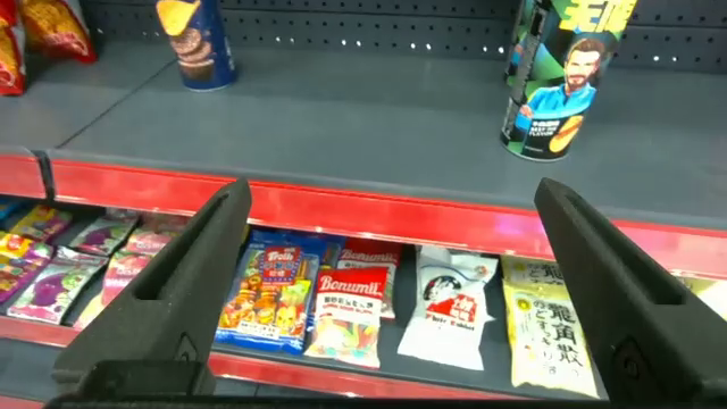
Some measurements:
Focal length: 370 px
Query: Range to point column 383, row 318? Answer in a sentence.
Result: The depth of point column 383, row 318 is 68.3 centimeters.
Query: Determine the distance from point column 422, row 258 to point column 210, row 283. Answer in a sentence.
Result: In the real scene, point column 422, row 258 and point column 210, row 283 are separated by 64.2 centimeters, point to point.
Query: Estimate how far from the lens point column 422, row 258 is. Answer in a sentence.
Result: In camera coordinates, point column 422, row 258 has a depth of 71.0 centimeters.
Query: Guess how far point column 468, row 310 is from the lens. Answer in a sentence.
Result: From where the picture was taken, point column 468, row 310 is about 65.0 centimeters away.
